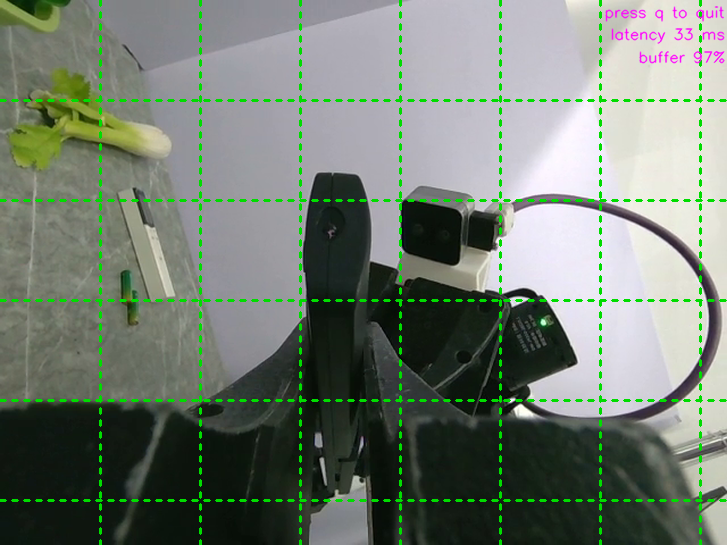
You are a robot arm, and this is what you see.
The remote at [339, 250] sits 9 centimetres from the camera.
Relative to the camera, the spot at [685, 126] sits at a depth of 97 centimetres.
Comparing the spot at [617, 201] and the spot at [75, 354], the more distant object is the spot at [617, 201].
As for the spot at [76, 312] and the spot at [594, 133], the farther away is the spot at [594, 133].
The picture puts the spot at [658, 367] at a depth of 88 centimetres.
